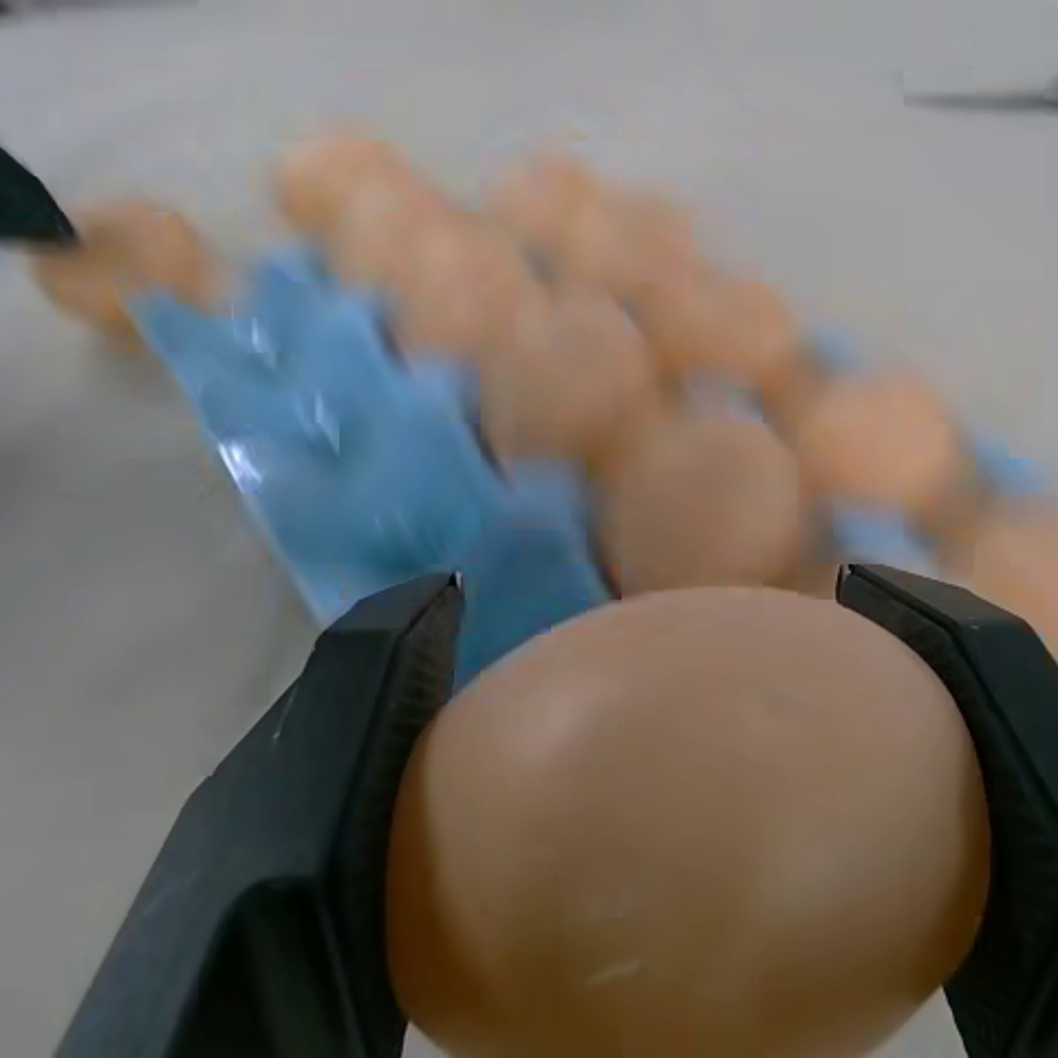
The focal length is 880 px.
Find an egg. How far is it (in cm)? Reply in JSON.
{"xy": [693, 827], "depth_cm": 6.0}
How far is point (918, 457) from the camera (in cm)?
19.9
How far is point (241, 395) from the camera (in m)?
0.233
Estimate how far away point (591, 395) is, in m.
0.201
